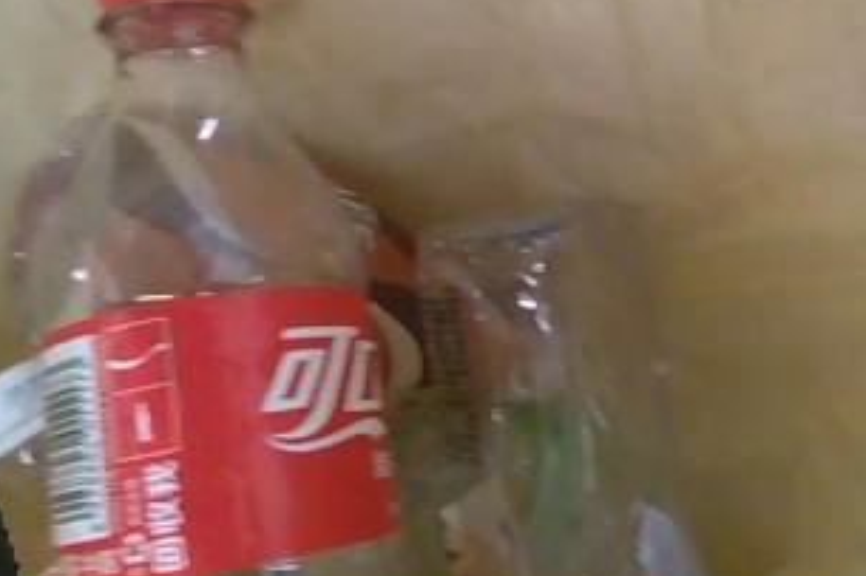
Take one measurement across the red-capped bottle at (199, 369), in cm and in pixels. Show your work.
Physical span ≈ 6.0 cm
Endpoints: (45, 389), (380, 347)
Span in the image = √((380 - 45)² + (389 - 347)²) = 338 px
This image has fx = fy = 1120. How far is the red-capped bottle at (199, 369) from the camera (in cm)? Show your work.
Distance from the camera = focal length · physical span / span in the image = 1120 · 6.0 / 338 = 19.9 cm
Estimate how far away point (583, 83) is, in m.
0.236
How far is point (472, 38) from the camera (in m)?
0.244
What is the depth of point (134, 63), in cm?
22.8
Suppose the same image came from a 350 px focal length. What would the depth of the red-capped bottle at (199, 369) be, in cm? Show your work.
Distance from the camera = focal length · physical span / span in the image = 350 · 6.0 / 338 = 6.2 cm
